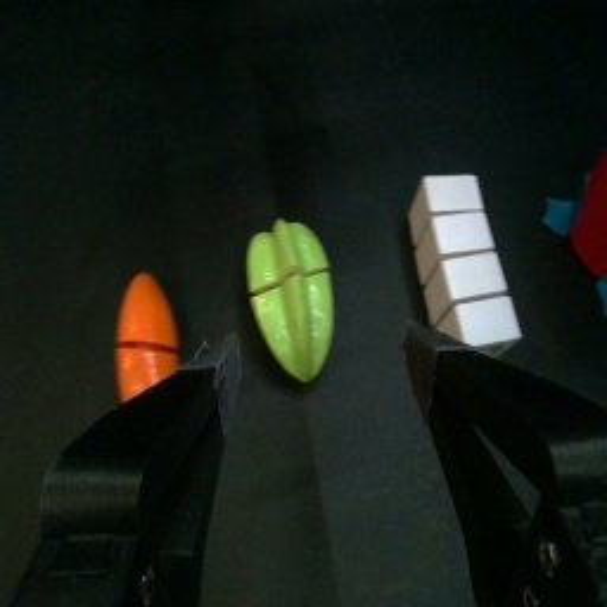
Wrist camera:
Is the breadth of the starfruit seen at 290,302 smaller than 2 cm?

nope

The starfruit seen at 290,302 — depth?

approximately 21.5 cm

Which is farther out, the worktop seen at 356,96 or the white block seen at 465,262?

the worktop

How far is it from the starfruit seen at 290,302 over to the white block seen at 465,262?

approximately 10.9 cm

